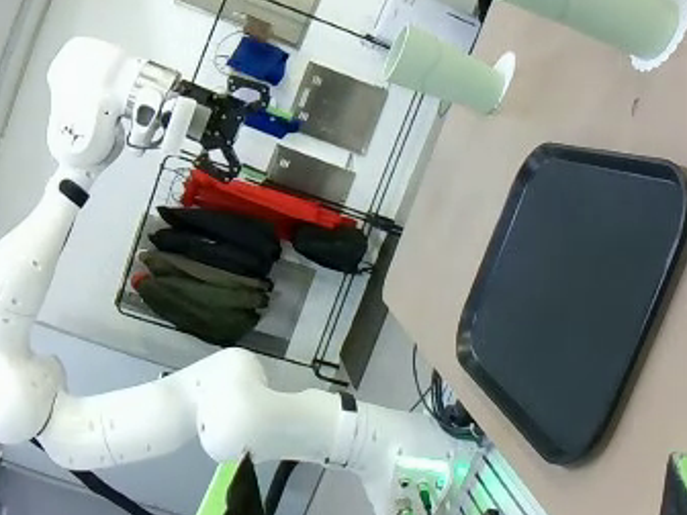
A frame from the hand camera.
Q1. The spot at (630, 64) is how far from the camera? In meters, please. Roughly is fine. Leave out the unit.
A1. 0.7

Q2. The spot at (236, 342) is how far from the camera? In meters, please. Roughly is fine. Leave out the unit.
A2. 4.4

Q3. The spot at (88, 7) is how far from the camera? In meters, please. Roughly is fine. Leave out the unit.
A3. 4.1

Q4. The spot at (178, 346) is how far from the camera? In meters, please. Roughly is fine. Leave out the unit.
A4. 4.5

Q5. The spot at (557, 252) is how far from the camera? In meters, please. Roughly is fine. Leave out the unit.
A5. 0.7

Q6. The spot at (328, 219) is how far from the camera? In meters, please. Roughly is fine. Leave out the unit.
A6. 4.3

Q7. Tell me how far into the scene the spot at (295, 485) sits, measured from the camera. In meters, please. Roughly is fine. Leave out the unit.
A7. 4.4

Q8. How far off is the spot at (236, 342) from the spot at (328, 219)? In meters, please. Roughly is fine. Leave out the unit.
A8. 0.9

